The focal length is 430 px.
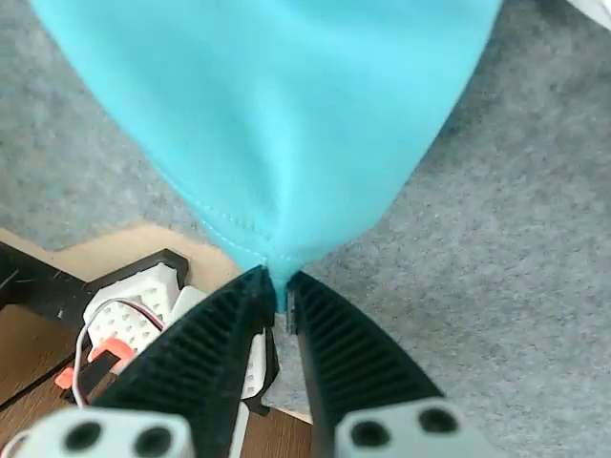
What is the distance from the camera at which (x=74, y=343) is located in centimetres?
26.5

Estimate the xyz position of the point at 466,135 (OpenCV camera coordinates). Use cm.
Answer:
(6.8, -3.6, 17.8)

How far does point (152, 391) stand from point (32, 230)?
0.603ft

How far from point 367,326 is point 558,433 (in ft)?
0.802

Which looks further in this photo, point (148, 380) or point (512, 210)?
point (512, 210)

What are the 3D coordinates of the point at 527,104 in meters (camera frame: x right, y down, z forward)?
(0.088, -0.046, 0.169)

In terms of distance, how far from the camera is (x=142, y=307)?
0.730 feet

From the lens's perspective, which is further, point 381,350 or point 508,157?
point 508,157

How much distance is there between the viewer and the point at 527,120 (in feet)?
0.565

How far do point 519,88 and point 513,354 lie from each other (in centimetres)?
14.7

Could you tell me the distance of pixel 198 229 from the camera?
217 mm

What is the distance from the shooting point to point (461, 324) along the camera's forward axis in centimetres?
23.1

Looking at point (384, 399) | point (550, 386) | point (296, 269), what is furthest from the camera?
point (550, 386)

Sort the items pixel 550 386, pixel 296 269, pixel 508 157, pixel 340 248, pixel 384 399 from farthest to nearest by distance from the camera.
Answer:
pixel 550 386, pixel 340 248, pixel 508 157, pixel 296 269, pixel 384 399

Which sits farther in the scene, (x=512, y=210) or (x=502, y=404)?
(x=502, y=404)

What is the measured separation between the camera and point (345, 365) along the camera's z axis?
9.4 centimetres

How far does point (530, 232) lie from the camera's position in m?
0.198

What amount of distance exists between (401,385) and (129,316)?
182 millimetres

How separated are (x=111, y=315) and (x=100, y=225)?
4.9 cm

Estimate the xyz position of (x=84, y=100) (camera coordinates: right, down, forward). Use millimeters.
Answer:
(-93, -53, 187)

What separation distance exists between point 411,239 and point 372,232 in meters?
0.019

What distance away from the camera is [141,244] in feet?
0.744

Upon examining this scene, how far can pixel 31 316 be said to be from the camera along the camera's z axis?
25.4cm
